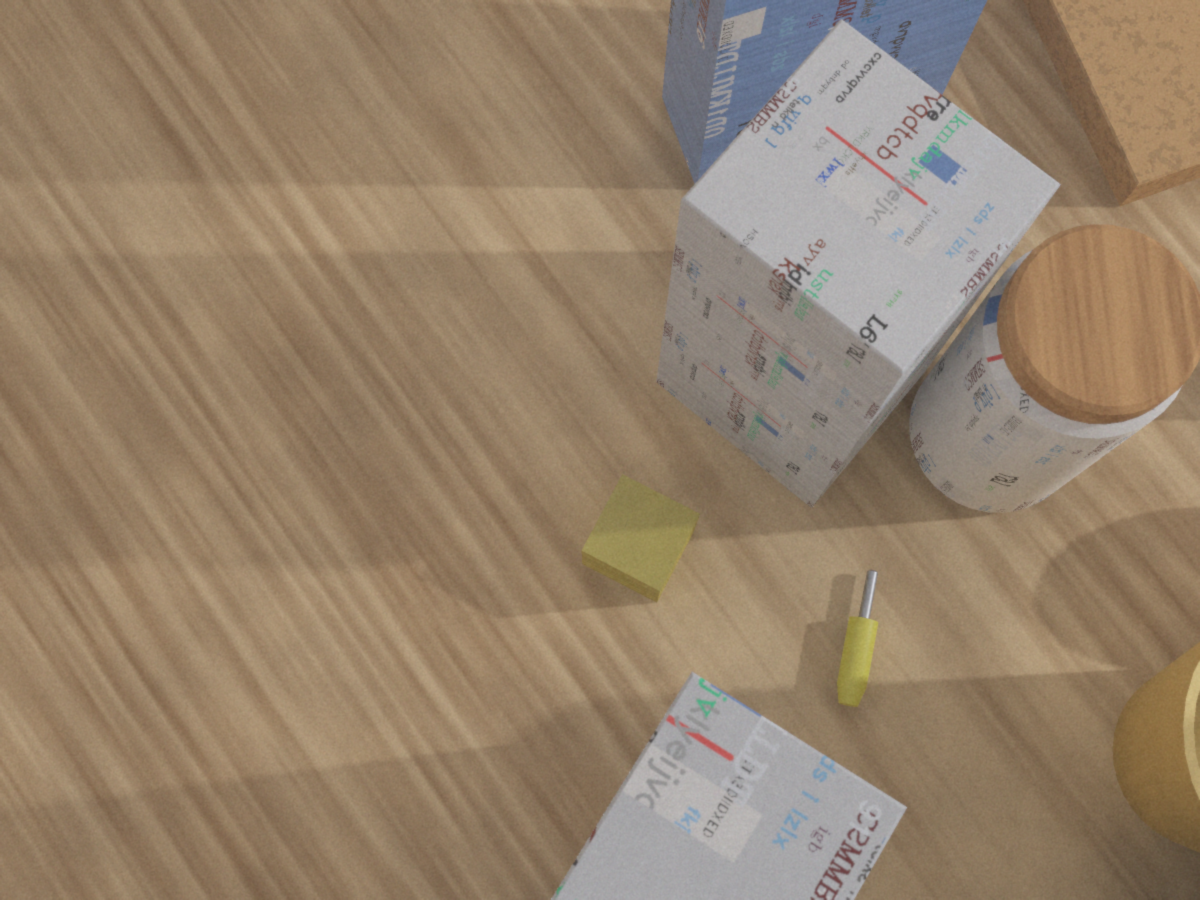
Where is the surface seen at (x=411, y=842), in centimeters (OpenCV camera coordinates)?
(-6.5, 13.6, 57.0)

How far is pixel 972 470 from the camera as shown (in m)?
0.549

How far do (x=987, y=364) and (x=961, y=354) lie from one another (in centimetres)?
3.0

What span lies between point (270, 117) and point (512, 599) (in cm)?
20.8

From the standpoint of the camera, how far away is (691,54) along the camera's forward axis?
1.812 feet

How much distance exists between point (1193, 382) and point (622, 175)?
0.739 ft

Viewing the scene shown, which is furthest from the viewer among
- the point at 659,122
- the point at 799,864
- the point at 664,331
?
the point at 659,122

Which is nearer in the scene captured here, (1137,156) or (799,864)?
(799,864)

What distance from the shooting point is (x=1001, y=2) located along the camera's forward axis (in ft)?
2.103

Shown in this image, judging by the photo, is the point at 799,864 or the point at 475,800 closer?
the point at 799,864

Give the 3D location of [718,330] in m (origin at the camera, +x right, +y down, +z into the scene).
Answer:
(0.036, -0.036, 0.499)

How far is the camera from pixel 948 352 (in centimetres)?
54.2

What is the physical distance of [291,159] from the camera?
0.626 meters

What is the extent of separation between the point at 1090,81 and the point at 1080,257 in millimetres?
170

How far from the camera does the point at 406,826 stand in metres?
0.571

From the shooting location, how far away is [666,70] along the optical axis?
0.605 m

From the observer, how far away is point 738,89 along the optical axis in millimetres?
546
